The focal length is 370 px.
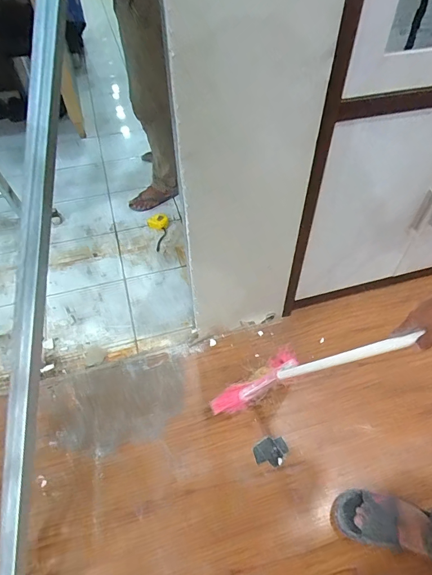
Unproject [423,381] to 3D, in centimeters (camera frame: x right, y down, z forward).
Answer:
(66.7, 30.2, 115.9)

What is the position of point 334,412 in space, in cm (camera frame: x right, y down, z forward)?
(35.7, 37.6, 109.0)

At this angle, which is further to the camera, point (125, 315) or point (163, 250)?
point (163, 250)

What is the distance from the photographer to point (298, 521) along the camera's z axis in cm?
91.9

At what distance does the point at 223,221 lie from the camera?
0.89 meters

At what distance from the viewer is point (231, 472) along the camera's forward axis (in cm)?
99.1

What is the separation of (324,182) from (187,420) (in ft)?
2.51

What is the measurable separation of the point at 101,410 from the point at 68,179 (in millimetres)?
1216

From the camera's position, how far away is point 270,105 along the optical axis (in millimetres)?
699

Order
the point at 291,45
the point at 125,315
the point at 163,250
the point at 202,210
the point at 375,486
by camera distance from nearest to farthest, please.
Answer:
the point at 291,45, the point at 202,210, the point at 375,486, the point at 125,315, the point at 163,250

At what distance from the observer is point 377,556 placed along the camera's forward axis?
2.836 ft

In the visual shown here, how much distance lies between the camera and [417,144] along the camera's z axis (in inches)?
35.59

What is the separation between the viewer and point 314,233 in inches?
41.22

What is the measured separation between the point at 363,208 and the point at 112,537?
3.530 ft

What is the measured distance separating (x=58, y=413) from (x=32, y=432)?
0.08 m

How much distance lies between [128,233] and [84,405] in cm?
80.3

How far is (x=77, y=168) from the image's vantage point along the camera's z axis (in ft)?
6.27

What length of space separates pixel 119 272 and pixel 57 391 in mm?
521

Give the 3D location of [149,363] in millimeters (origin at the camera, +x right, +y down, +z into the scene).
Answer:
(-218, 249, 1204)

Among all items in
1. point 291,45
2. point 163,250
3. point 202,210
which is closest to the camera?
point 291,45

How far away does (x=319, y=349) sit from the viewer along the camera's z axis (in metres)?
1.23

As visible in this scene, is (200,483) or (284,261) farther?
(284,261)

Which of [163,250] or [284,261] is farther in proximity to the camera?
[163,250]
